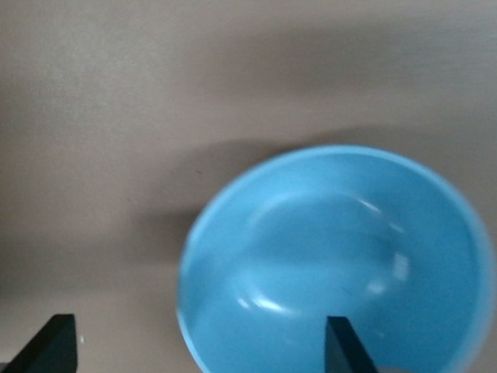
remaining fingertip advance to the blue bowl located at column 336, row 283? Approximately 5.8 cm.
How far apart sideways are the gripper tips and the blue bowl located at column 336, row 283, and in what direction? Right 6.7 cm.
